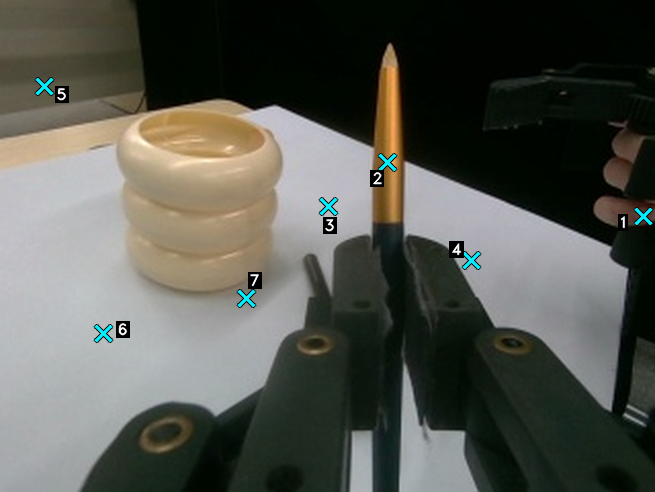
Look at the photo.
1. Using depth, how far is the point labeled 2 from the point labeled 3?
Around 34.8cm.
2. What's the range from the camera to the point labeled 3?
Somewhere near 43.7cm.
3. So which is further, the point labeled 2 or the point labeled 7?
the point labeled 7
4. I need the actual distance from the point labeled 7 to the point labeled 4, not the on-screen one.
Looks like 21.0cm.
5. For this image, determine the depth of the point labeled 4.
Its depth is about 40.0cm.
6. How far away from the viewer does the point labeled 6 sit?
Around 26.3cm.
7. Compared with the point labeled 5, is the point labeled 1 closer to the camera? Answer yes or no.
Yes.
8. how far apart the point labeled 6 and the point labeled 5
They're about 152.0cm apart.
